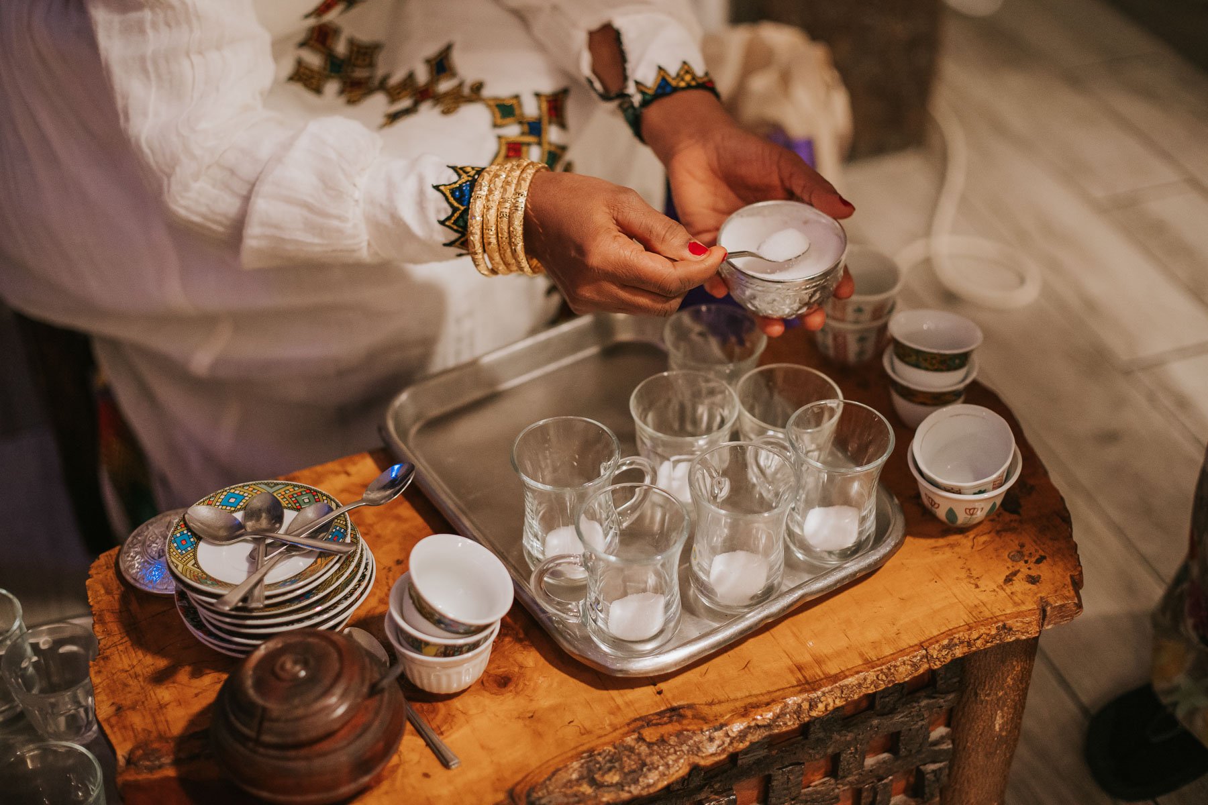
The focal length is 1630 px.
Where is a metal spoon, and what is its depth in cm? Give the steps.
Location: (235, 531)
Edge pixels: (185, 518), (354, 549)
Span in the image = √((354 − 185)² + (549 − 518)²) = 172 px
Real span ≈ 10.2 cm
Distance from the camera = focal length × real span ÷ span in the image = 1630 × 10.2 ÷ 172 = 96.7 cm
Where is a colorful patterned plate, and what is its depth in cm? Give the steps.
Location: (235, 555)
Edge pixels: (167, 558), (356, 526)
Span in the image = √((356 − 167)² + (558 − 526)²) = 192 px
Real span ≈ 11.2 cm
Distance from the camera = focal length × real span ÷ span in the image = 1630 × 11.2 ÷ 192 = 95.1 cm
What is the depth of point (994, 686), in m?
1.04
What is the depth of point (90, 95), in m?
1.13
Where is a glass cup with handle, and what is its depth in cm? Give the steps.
Location: (622, 569)
Edge pixels: (602, 646), (645, 484)
Span in the image = √((645 − 602)² + (646 − 484)²) = 168 px
Real span ≈ 9.9 cm
Distance from the camera = focal length × real span ÷ span in the image = 1630 × 9.9 ÷ 168 = 96.1 cm
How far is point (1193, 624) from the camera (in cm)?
117.4
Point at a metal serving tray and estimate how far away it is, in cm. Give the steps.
Location: (598, 390)
Edge pixels: (428, 379), (797, 604)
Span in the image = √((797 − 428)² + (604 − 379)²) = 432 px
Real span ≈ 30.4 cm
Distance from the camera = focal length × real span ÷ span in the image = 1630 × 30.4 ÷ 432 = 114.7 cm
